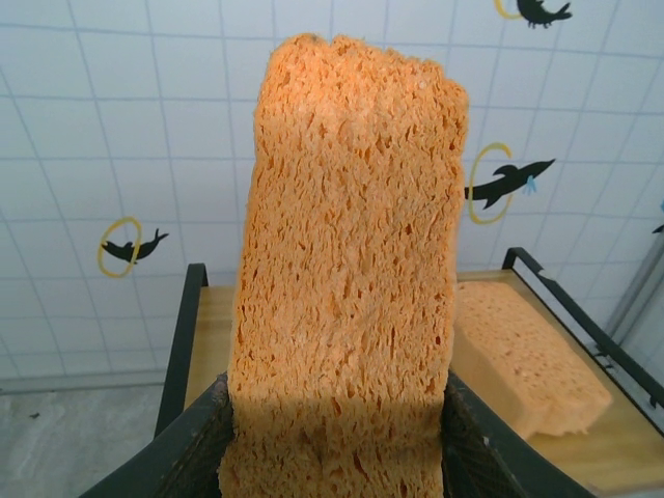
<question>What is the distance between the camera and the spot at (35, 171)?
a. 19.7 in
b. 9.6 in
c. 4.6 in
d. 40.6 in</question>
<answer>a.</answer>
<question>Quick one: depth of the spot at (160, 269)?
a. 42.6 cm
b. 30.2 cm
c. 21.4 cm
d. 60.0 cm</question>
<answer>d.</answer>
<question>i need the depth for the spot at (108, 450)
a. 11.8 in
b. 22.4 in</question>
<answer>b.</answer>
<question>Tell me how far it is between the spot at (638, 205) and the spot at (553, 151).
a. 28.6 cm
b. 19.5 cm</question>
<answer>b.</answer>
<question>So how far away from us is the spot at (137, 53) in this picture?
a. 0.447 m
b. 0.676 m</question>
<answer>a.</answer>
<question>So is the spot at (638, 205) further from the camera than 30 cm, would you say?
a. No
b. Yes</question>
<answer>b.</answer>
